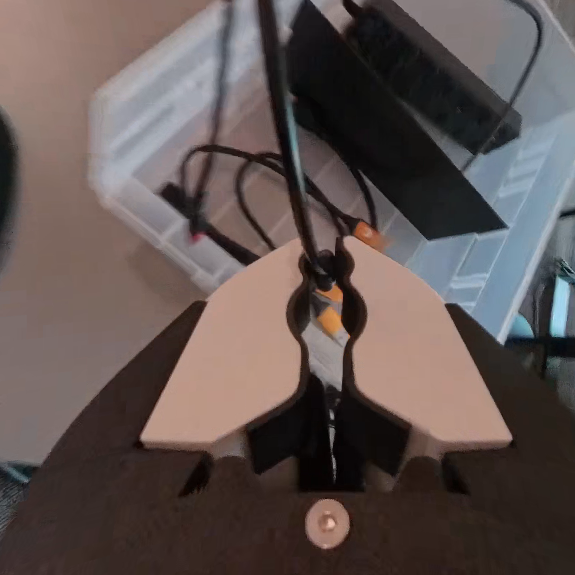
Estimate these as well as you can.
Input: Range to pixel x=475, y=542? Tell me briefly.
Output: Close to 4.8 cm.
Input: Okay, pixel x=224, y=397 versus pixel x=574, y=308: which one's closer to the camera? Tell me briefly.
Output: Pixel x=224, y=397, by the look of it.
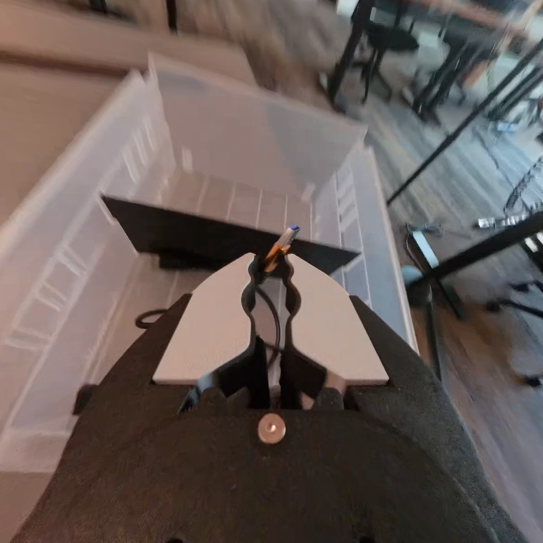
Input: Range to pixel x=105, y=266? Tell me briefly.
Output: Close to 17.2 cm.
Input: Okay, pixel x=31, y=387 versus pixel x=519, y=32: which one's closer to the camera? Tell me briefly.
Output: Pixel x=31, y=387, by the look of it.
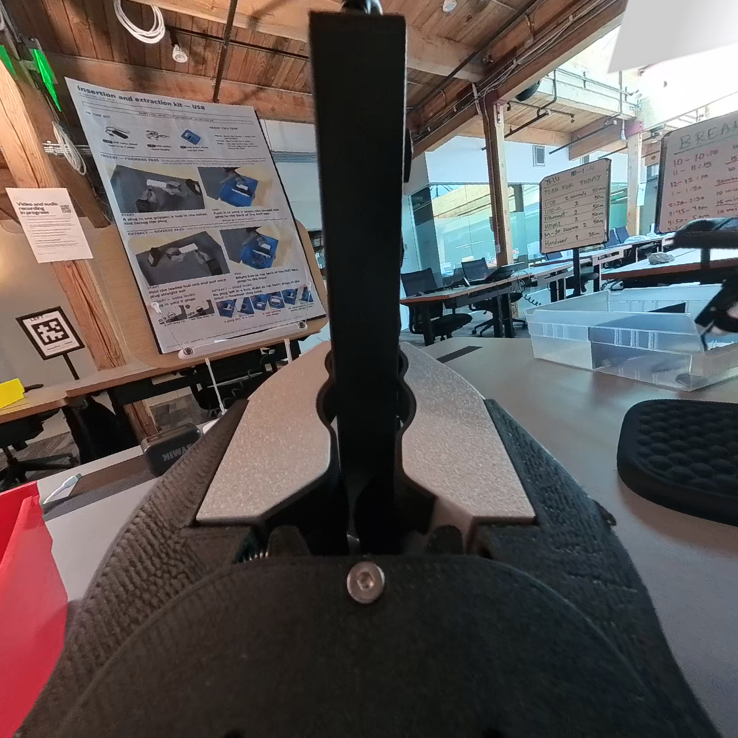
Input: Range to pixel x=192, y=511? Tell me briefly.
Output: Close to 6.4 cm.
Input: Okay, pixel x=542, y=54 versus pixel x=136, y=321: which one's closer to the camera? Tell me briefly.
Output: Pixel x=136, y=321, by the look of it.
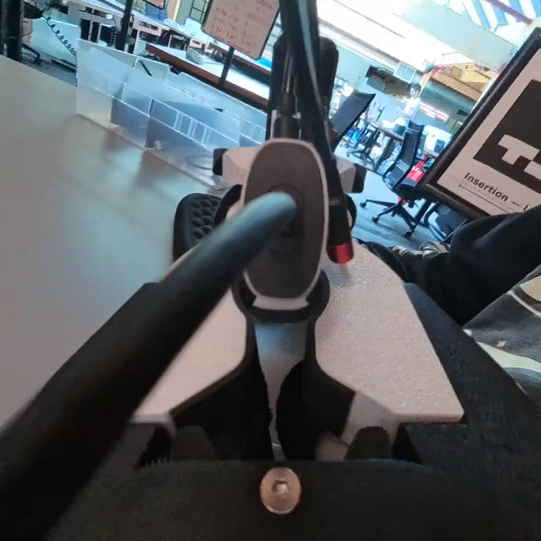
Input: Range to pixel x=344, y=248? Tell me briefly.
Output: Close to 9.3 cm.
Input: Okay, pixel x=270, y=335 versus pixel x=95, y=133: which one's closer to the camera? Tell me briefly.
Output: Pixel x=270, y=335, by the look of it.
